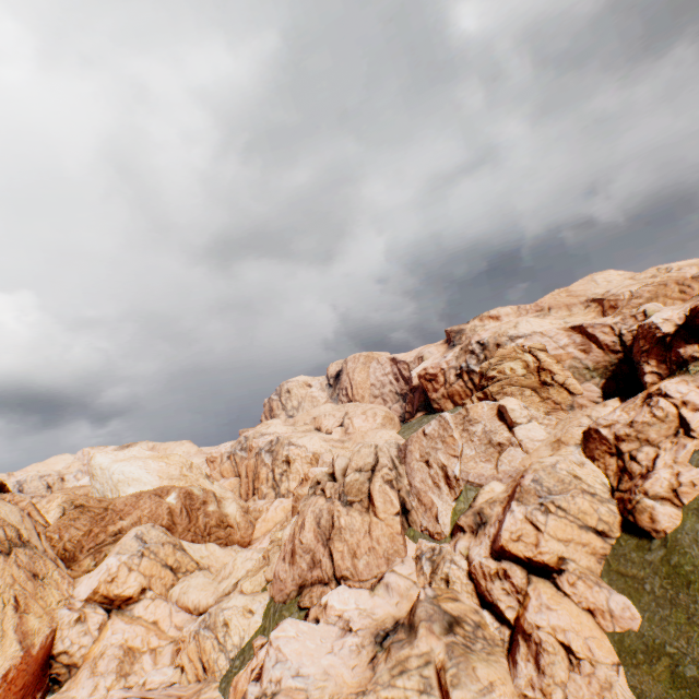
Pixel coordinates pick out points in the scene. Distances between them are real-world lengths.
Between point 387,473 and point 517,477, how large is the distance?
29.8 ft

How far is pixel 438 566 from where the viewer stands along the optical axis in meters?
20.9

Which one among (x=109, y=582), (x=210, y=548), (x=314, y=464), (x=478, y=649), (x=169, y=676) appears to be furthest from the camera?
(x=314, y=464)

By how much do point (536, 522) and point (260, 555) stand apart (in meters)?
29.9

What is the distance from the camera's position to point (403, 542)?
23953 millimetres

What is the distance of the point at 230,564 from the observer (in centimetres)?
3697

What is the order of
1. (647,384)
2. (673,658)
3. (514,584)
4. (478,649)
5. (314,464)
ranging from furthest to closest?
(314,464), (647,384), (514,584), (478,649), (673,658)

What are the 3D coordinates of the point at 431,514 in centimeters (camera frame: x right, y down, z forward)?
(590, 1184, 2502)

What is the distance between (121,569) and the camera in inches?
1382

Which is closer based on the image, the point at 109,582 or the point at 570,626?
the point at 570,626

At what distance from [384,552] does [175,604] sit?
83.0 feet

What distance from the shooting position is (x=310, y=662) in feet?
56.4

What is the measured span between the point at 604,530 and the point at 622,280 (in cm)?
7952

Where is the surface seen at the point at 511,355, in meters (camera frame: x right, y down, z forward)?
(14.47, 0.54, 31.17)

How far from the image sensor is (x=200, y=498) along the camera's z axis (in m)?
49.7

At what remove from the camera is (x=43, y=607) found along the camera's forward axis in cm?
3059

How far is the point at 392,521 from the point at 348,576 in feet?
15.9

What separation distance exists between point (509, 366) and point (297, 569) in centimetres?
2357

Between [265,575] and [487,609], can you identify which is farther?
[265,575]

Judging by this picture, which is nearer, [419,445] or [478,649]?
[478,649]

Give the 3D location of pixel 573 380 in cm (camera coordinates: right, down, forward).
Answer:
(1811, 251, 2820)

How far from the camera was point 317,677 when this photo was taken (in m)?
16.4

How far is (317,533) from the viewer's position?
26.9 meters
